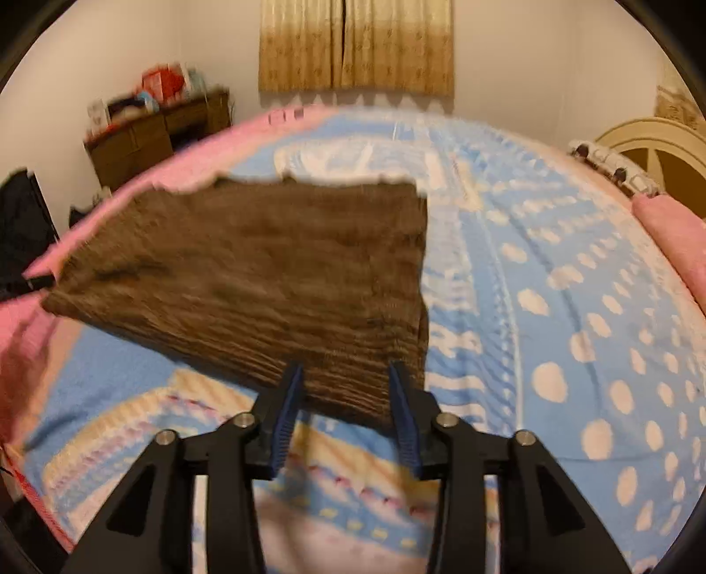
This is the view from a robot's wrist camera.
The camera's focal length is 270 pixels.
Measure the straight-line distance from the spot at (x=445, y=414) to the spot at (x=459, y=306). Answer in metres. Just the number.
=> 0.110
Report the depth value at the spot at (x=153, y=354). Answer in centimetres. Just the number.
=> 14.7
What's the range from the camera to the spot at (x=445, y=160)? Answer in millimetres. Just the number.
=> 402
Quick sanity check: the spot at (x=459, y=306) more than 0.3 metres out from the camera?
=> nope
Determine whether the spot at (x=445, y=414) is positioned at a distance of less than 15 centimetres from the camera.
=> yep
